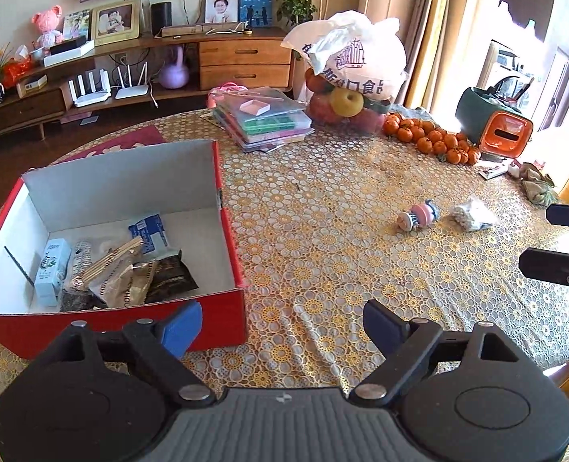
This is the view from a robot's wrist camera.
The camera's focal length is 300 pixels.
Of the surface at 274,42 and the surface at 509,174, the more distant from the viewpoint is the surface at 274,42.
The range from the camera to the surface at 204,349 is 0.276 m.
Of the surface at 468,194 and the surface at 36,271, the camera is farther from the surface at 468,194.
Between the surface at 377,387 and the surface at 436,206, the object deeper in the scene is the surface at 436,206.
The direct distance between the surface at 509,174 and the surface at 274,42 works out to 1.325 m.
